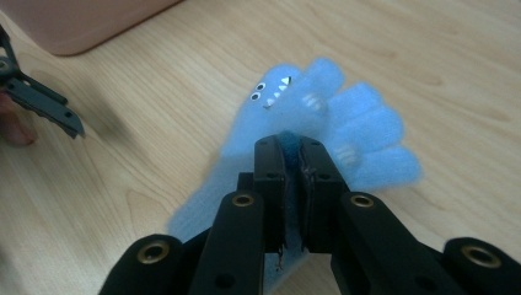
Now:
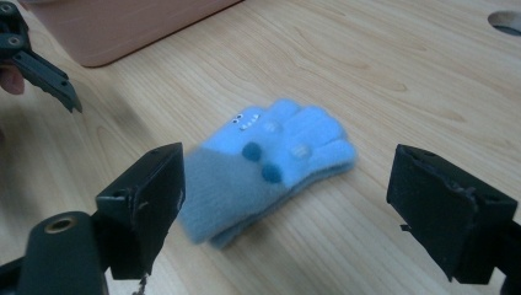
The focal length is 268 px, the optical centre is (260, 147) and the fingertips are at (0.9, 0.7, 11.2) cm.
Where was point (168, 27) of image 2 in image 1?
[157, 4]
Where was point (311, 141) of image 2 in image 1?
[362, 143]
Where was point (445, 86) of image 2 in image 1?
[483, 79]
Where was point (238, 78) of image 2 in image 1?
[249, 69]
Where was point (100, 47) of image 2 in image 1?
[73, 31]
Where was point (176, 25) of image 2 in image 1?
[166, 1]
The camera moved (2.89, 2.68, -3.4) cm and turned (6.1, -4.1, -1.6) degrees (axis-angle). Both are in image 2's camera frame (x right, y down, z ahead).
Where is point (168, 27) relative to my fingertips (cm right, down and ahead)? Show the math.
Same point in image 1: (157, 4)
Lens distortion: small
Without the rotation = (157, 4) rotated by (-6.1, 4.1, 1.6) degrees = (186, 39)
Shift in x = 186 - 168 = 18 px
Pixels from centre = 186 - 260 = -74 px
Depth = (focal length × move right - pixels from centre × move ahead) / shift = (268 × 2.89 - (-74) × (-3.4)) / 18 = (774.52 - 251.6) / 18 = 522.92 / 18 = 29.1 cm
Right of the camera = (x - centre x) × depth / focal length = (168 - 260) × 29.1 / 268 = -10.0 cm
Down from the camera = (y - centre y) × depth / focal length = (27 - 147) × 29.1 / 268 = -13.0 cm
From the fingertips = (right, down, depth) - fingertips = (-10.0, -13.0, 29.1) - (0.9, 0.7, 11.2) = (-10.9, -13.7, 17.9) cm
Would closing now pinch that exact spot? no
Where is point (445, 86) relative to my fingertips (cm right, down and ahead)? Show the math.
Same point in image 1: (483, 79)
Lens distortion: small
Without the rotation = (483, 79) rotated by (-6.1, 4.1, 1.6) degrees = (514, 112)
Shift in x = 514 - 445 = 69 px
Pixels from centre = 514 - 260 = 254 px
Depth = (focal length × move right - pixels from centre × move ahead) / shift = (268 × 2.89 - 254 × (-3.4)) / 69 = (774.52 - (-863.6)) / 69 = 1638.12 / 69 = 23.7 cm
Right of the camera ≈ 16.5 cm
Down from the camera ≈ -5.4 cm
From the fingertips = (right, down, depth) - fingertips = (16.5, -5.4, 23.7) - (0.9, 0.7, 11.2) = (15.6, -6.1, 12.5) cm
Would closing now pinch that exact spot? no
